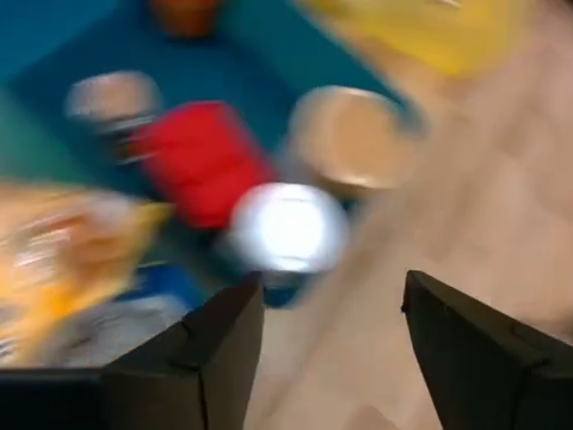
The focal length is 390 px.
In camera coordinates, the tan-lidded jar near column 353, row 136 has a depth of 8 inches.
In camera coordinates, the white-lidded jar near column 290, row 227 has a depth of 7 inches.
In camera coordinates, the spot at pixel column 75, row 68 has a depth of 11 inches.
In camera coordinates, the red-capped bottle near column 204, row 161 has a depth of 8 inches.
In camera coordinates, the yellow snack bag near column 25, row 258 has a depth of 6 inches.
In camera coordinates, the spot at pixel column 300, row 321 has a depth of 11 inches.
